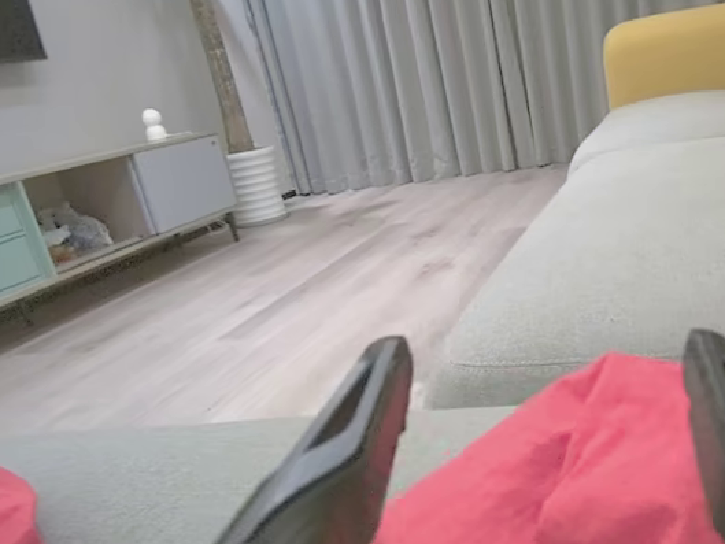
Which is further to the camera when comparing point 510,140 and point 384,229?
point 510,140

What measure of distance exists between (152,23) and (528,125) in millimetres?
1843

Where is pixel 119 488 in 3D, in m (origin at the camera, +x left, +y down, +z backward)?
(0.150, 0.139, -0.474)

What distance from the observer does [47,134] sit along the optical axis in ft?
9.625

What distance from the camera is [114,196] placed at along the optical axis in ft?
9.439

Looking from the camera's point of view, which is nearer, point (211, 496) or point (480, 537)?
point (480, 537)

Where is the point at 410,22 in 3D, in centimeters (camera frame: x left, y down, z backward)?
(-26.2, -132.7, -370.1)

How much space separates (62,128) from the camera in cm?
298.7

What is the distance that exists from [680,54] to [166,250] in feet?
8.037

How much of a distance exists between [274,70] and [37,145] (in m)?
1.559

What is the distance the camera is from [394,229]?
2866 mm

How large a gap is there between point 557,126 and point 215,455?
337.1 cm

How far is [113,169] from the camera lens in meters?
2.838

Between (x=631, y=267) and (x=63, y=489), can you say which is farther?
(x=631, y=267)

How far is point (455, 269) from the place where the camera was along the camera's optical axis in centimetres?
210.5

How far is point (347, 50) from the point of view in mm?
3895

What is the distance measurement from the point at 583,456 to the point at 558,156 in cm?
357.8

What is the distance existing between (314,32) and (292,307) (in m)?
2.323

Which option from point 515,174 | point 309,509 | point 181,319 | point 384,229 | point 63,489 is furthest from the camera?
point 515,174

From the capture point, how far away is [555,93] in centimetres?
348.7

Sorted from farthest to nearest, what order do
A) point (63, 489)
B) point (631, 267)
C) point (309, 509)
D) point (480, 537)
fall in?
point (631, 267) > point (63, 489) > point (480, 537) > point (309, 509)

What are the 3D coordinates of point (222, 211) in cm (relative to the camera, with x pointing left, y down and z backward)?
(57.4, -25.6, -316.5)

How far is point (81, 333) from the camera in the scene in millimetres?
2361
